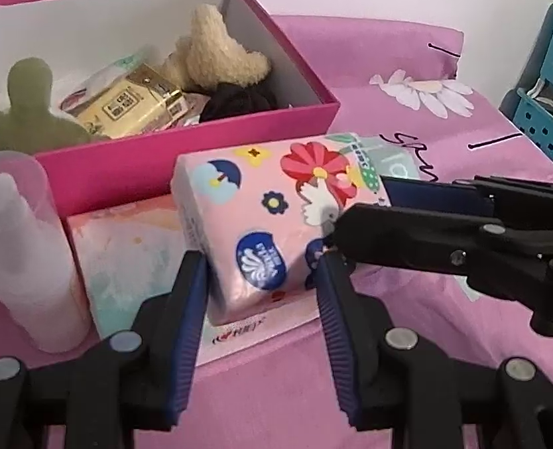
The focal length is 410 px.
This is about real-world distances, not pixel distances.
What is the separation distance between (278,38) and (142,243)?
18.1 cm

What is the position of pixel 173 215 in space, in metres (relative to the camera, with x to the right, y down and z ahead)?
(-0.054, -0.004, 0.210)

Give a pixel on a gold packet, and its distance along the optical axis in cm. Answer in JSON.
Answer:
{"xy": [132, 103], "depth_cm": 24.7}

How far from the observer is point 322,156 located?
143mm

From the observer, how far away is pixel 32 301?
15.4 centimetres

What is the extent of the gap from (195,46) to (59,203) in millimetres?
142

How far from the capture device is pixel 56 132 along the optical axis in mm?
190

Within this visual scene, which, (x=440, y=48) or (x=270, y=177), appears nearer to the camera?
(x=270, y=177)

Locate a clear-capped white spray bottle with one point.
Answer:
[12, 236]

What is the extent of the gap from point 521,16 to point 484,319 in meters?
0.625

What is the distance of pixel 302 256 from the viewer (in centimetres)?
12.6

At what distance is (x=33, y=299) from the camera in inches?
6.05

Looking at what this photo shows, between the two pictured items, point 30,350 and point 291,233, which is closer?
point 291,233

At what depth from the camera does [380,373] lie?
3.12 inches

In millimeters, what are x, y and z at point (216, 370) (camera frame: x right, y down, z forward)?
(-32, 82, 216)

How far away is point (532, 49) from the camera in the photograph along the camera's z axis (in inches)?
27.24

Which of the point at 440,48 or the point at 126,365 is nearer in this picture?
the point at 126,365

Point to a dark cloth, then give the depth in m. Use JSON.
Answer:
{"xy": [238, 97], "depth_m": 0.274}

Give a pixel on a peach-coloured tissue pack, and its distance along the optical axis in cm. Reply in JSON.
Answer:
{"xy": [125, 262], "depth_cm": 18.3}

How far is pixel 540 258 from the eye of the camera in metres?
0.097

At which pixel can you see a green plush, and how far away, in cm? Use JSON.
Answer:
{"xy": [19, 117], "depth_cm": 18.1}

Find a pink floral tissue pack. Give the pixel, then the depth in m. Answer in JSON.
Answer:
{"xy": [271, 209], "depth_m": 0.128}
